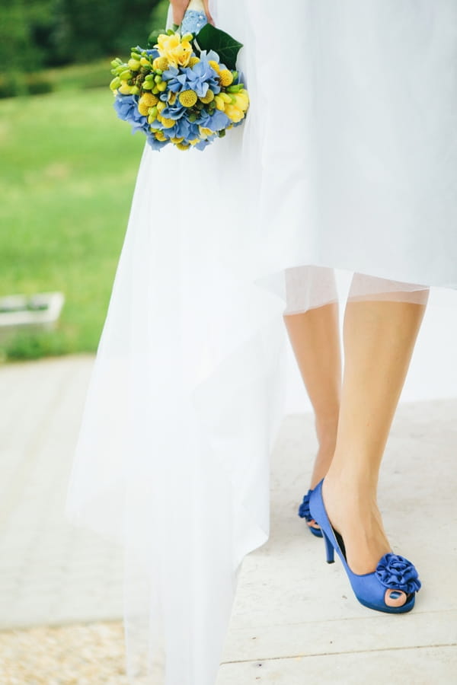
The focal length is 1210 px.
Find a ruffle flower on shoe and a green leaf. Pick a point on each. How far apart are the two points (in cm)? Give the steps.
Ruffle flower on shoe: pixel (397, 573), depth ≈ 158.3 cm
Green leaf: pixel (218, 44), depth ≈ 164.3 cm
Gap across the image ≈ 74.6 cm
Depth gap = 164.3 − 158.3 = 6.0 cm
Distance = √(gap across the image² + depth gap²) = √(74.6² + 6.0²) = 74.8 cm
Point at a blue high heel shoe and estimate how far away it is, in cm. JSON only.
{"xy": [376, 579], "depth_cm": 159.5}
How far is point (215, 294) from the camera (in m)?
1.760
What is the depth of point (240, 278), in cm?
172.4
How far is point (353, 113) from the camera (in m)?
1.544
